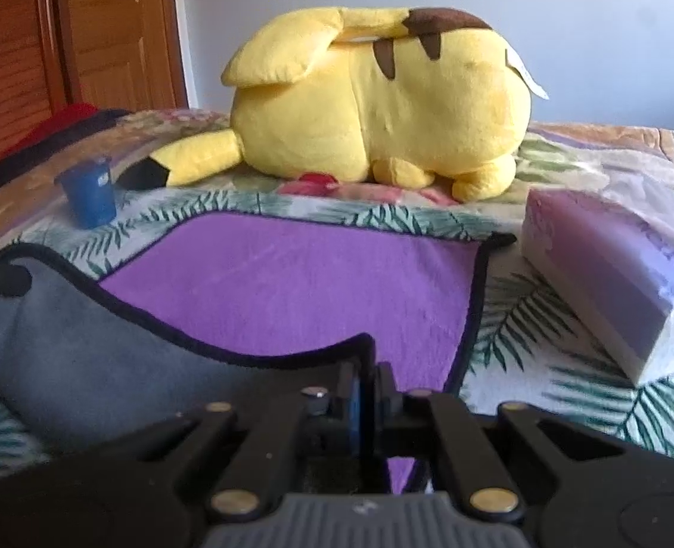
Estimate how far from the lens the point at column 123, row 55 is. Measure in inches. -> 54.7 in
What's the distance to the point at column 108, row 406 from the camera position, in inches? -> 6.7 in
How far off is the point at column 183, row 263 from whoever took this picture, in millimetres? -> 339 mm
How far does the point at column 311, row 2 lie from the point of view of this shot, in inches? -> 54.6 in
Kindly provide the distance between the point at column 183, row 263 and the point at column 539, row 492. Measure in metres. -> 0.322 m
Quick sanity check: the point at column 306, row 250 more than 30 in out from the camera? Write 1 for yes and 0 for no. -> 0
